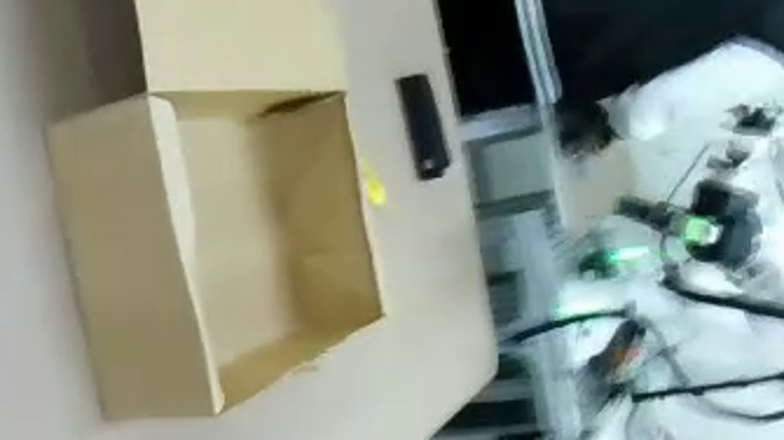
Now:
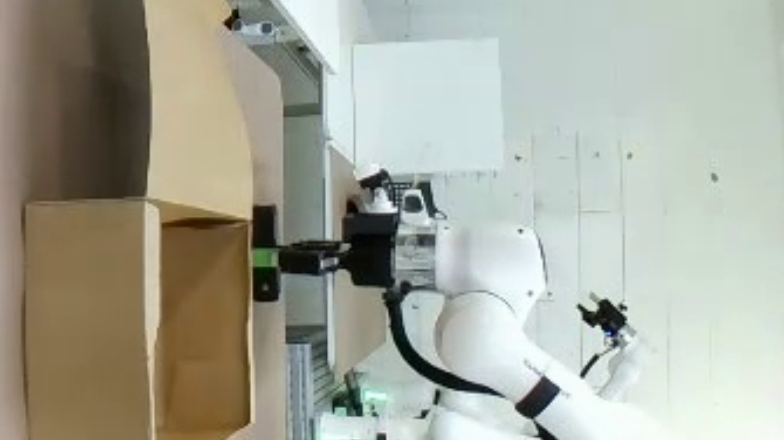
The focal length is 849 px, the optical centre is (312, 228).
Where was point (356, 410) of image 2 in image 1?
[606, 273]
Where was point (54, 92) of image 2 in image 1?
[67, 5]
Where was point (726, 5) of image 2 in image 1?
out of view
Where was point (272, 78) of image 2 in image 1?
out of view
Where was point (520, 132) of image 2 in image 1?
out of view
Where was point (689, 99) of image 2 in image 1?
out of view
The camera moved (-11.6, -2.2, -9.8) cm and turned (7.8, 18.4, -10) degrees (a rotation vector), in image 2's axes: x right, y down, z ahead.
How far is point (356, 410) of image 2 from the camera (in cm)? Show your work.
Match in image 1: (606, 273)
Lens distortion: too large to triangulate
Depth by eye ≈ 230.8 cm
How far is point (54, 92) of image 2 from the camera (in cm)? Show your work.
Match in image 1: (67, 5)
Lens distortion: too large to triangulate
Depth by eye ≈ 55.8 cm
